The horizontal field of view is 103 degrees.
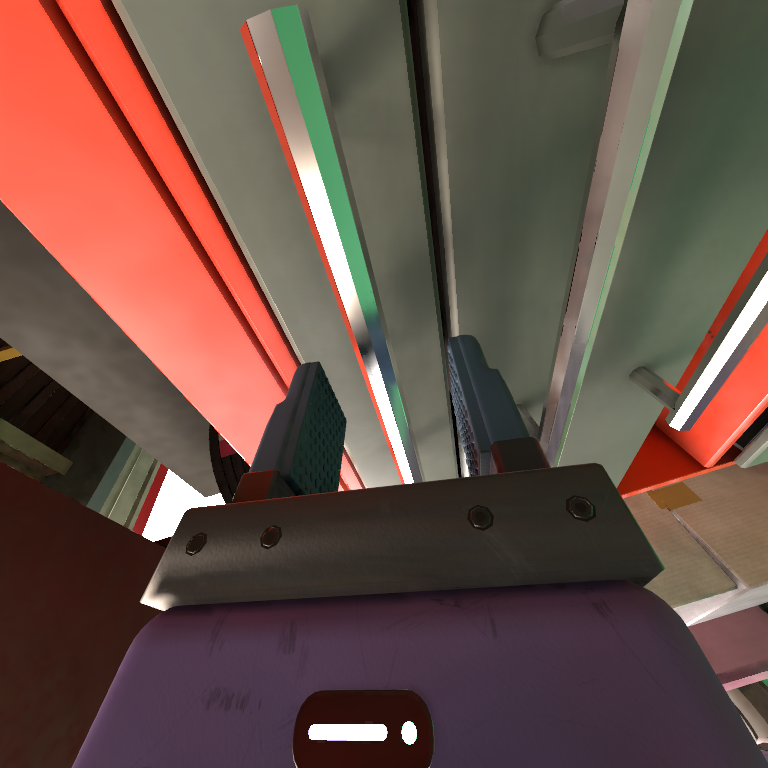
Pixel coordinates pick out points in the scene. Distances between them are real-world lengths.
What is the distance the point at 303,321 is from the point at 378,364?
0.173 ft

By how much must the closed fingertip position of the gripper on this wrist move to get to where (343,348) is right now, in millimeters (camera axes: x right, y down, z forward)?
(-24, -18, 24)

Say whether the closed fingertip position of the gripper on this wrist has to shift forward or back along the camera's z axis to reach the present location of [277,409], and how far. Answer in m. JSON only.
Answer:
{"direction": "back", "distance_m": 0.026}

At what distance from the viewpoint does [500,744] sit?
0.122 ft

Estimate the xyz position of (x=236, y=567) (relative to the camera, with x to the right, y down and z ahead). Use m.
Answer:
(-0.030, 0.037, 0.061)

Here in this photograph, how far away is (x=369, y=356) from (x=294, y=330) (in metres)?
0.05

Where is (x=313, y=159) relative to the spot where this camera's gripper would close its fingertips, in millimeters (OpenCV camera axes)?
(-19, -51, -62)

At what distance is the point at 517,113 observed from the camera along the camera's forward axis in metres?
0.11

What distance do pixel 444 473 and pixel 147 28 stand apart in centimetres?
26.4

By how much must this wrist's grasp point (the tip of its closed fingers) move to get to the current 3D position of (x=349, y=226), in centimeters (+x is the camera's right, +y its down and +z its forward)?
(-1.2, -4.2, -5.1)

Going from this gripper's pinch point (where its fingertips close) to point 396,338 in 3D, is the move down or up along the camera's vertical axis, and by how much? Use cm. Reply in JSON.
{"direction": "up", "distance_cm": 2.4}

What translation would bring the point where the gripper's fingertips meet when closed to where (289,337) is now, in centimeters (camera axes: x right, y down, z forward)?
(-4.9, -2.2, 1.6)

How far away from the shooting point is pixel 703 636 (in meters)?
0.81

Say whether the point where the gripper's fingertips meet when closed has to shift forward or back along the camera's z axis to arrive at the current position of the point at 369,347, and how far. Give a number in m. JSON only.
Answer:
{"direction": "back", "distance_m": 0.027}

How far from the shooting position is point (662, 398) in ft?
0.64

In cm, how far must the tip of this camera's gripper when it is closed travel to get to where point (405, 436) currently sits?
2.7

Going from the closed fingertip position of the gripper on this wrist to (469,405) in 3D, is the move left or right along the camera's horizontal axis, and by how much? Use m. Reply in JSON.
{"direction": "right", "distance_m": 0.022}

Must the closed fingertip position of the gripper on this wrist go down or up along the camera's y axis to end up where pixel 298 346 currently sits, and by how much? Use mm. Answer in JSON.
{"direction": "up", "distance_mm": 18}

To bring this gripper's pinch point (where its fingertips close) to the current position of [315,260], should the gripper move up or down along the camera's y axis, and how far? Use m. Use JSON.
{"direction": "up", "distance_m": 0.051}

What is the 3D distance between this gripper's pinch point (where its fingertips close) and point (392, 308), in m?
0.04
